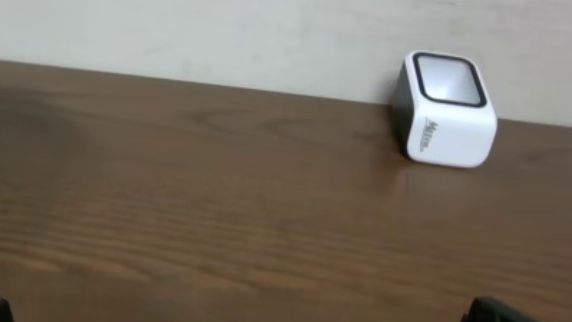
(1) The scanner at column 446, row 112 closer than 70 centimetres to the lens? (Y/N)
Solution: Y
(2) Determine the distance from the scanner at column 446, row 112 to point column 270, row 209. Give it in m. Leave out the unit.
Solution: 0.22
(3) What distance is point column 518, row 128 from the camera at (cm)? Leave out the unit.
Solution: 65
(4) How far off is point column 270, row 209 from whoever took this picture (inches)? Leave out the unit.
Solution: 16
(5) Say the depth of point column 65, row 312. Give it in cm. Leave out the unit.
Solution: 28
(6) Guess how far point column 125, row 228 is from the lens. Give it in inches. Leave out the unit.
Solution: 14
